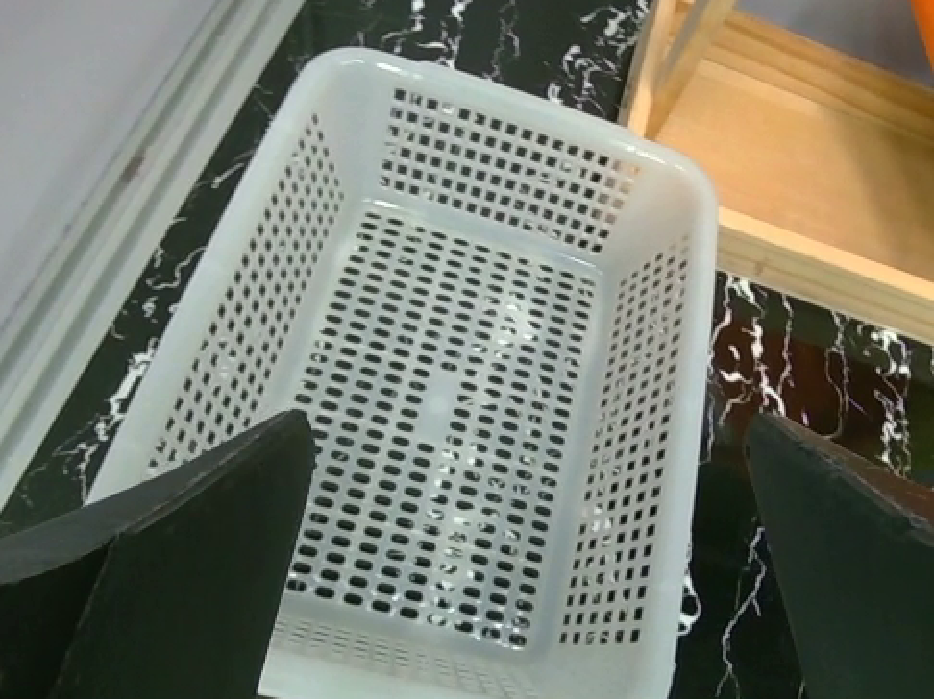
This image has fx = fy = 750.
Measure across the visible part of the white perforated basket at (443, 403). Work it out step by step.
Physical size ≈ 26.5 cm
Opposite edges: (164, 336), (696, 465)
Apparent size = √((696 - 164)² + (465 - 336)²) = 547 px
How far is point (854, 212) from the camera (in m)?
0.641
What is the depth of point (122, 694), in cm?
8.0
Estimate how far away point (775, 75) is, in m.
0.678
